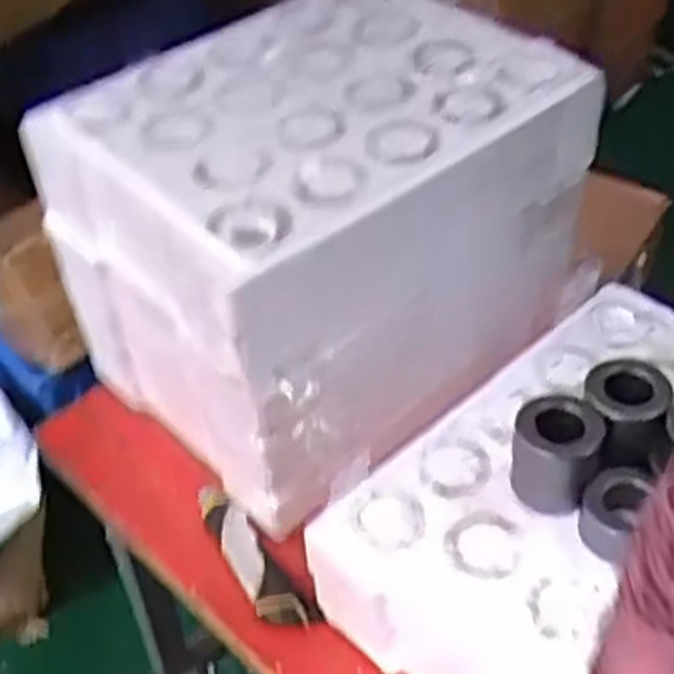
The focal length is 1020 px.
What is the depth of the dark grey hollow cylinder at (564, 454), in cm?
73.9
